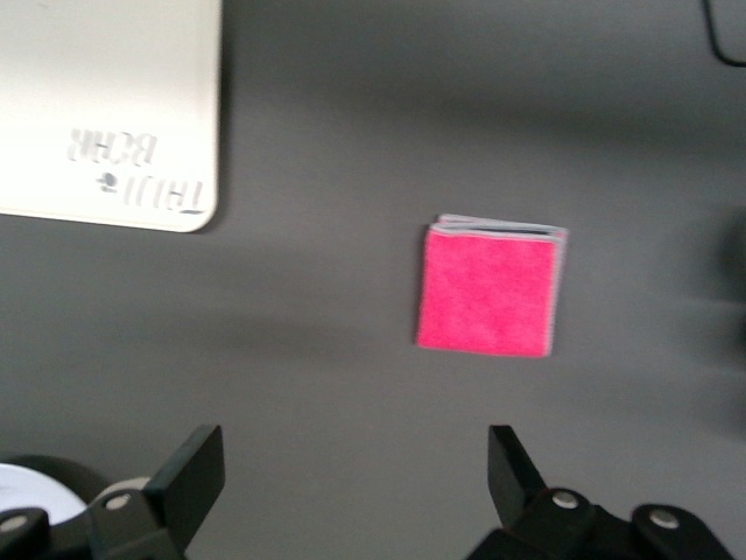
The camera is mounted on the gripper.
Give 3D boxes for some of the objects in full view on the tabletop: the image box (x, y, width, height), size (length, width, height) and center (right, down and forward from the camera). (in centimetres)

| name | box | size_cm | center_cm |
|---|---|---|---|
| pink folded cloth | [417, 215, 151, 142] | [12.2, 12.1, 1.6] | [10.6, 0.6, 41.1] |

